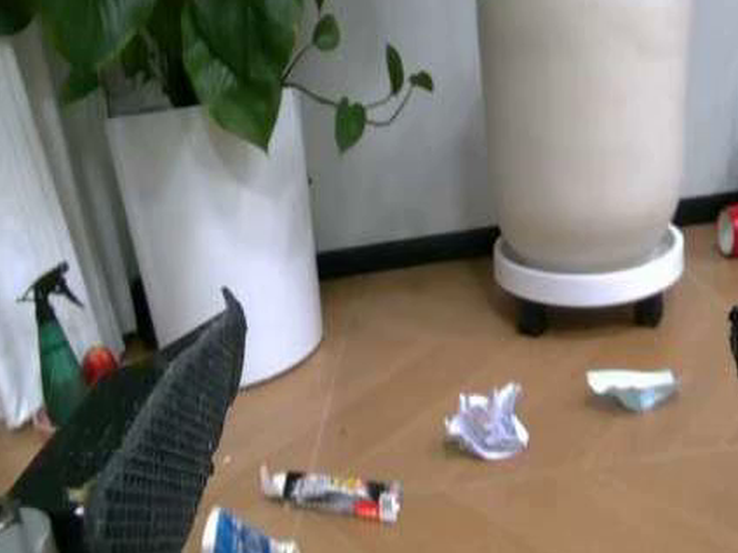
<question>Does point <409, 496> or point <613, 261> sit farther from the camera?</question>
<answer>Looks like point <613, 261>.</answer>
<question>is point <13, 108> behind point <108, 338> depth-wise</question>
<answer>No</answer>
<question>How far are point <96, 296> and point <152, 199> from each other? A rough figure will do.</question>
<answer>Around 309mm, point to point.</answer>
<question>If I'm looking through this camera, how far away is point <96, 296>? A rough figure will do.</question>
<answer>Point <96, 296> sits about 1255mm away.</answer>
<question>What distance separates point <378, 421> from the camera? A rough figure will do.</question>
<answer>The depth is 937mm.</answer>
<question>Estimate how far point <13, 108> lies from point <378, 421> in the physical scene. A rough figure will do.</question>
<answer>Estimated: 800mm.</answer>
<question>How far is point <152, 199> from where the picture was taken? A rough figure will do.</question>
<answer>About 1054mm.</answer>
